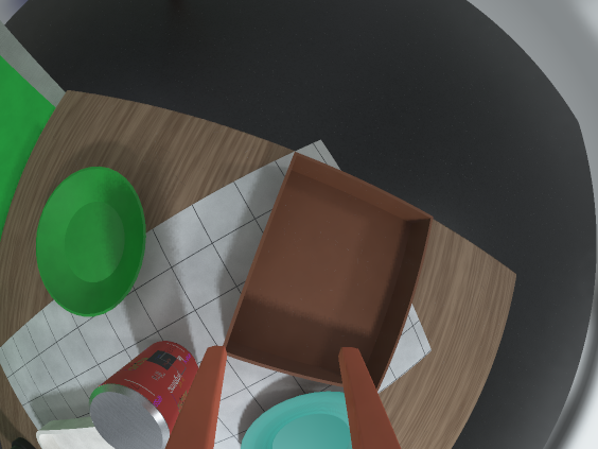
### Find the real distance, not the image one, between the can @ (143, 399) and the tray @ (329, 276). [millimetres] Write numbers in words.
two hundred eight millimetres

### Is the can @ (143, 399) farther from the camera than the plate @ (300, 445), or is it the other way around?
the plate

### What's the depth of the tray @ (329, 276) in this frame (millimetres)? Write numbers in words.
two hundred sixty-four millimetres

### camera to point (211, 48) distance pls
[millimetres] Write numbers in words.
one thousand one hundred sixty-six millimetres

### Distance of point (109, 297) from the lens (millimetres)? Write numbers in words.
two hundred three millimetres

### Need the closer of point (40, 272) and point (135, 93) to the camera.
point (40, 272)

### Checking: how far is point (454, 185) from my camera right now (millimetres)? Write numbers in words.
one thousand two hundred ninety-six millimetres

